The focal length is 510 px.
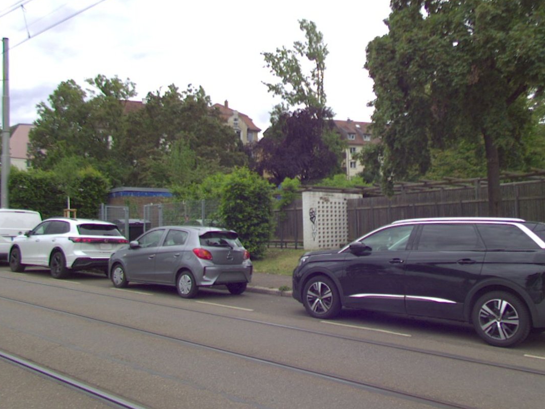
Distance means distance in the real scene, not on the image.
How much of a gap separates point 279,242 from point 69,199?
11.9 metres

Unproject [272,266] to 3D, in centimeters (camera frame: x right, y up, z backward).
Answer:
(2, -183, -1537)

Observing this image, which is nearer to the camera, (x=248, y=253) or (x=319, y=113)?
(x=248, y=253)

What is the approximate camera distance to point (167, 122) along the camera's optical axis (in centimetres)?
4662

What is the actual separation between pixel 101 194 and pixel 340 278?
23.2 meters

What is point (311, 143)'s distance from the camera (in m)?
65.8

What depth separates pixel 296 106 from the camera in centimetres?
6875

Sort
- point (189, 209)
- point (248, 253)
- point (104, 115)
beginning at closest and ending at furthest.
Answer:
point (248, 253)
point (189, 209)
point (104, 115)

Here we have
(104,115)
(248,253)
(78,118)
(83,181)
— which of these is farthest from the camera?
(104,115)

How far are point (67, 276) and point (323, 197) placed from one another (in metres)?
10.2

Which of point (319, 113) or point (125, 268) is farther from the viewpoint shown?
point (319, 113)

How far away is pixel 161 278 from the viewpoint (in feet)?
36.0

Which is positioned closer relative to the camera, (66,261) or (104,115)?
(66,261)

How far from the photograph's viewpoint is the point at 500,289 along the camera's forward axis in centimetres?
654

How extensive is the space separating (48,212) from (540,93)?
2452cm

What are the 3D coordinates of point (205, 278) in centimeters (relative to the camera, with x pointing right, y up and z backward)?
(-133, -144, -1026)

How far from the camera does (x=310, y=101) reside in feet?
226

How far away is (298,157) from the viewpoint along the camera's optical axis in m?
60.0

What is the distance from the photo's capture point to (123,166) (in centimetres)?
5629

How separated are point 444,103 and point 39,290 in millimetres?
9800

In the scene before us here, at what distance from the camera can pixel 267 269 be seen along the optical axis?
48.7 feet

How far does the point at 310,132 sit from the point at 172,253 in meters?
51.8

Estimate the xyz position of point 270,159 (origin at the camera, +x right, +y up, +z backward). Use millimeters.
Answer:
(-212, 4944, -57620)
